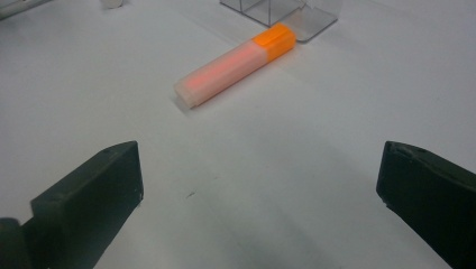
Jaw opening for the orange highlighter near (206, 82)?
~1.0 inches
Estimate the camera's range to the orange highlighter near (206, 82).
~7.5 inches
